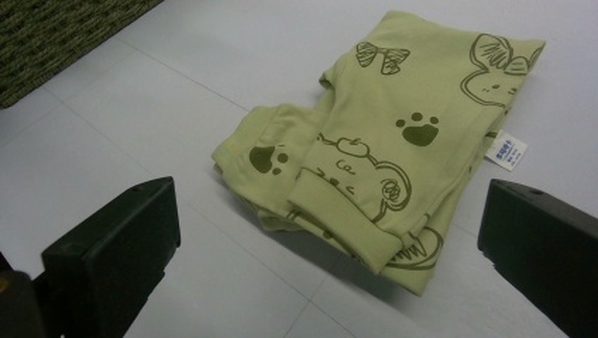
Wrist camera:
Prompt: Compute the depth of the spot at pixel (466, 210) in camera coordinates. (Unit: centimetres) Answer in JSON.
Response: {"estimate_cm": 20.1}

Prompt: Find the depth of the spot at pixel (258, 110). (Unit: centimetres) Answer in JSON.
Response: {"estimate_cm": 23.2}

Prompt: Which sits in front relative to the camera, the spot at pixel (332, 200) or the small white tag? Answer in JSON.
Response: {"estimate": "spot at pixel (332, 200)"}

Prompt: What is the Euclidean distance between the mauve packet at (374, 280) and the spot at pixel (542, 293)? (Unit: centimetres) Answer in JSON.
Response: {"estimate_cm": null}

